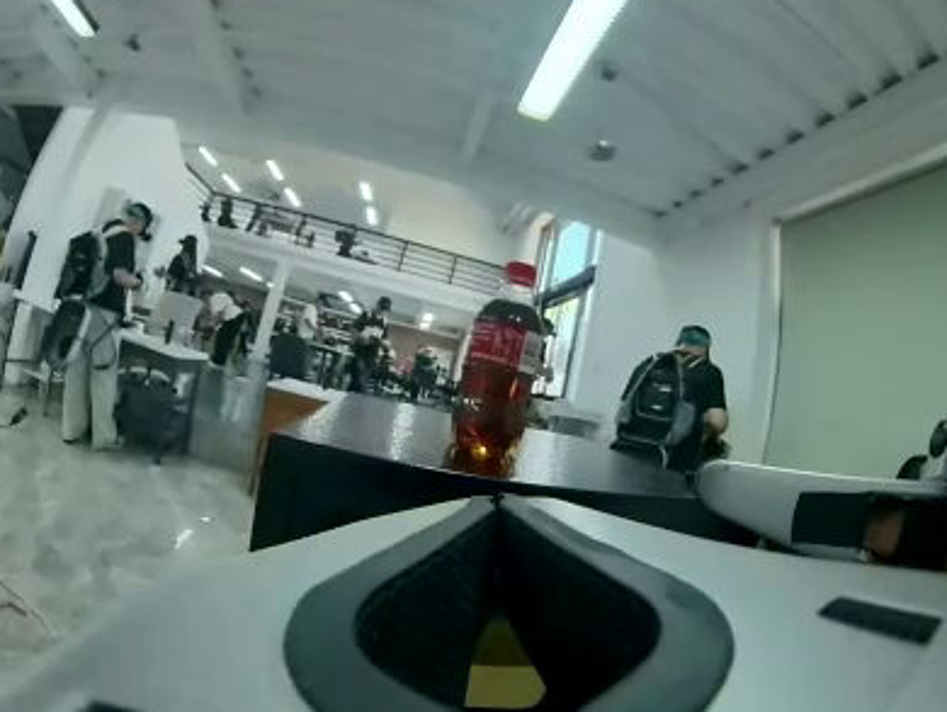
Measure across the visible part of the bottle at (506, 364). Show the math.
Physical size ≈ 5.6 cm
Endpoints: (466, 355), (537, 371)
Apparent size = sqrt((537 - 466)^2 + (371 - 355)^2) = 73 px
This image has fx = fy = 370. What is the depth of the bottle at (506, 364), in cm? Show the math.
Depth = focal length * physical size / apparent size = 370 * 5.6 / 73 = 28.4 cm
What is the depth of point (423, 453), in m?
0.227
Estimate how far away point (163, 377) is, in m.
2.224
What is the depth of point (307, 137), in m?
2.595
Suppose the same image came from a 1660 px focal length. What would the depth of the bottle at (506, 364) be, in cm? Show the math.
Depth = focal length * physical size / apparent size = 1660 * 5.6 / 73 = 127.3 cm
